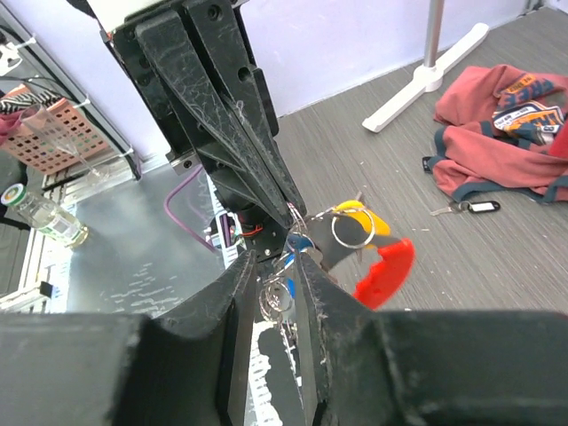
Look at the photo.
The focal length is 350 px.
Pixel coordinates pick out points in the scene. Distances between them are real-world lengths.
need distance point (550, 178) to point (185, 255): 0.616 m.
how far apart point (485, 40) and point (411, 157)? 0.365 m.
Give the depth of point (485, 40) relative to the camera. 0.759 m.
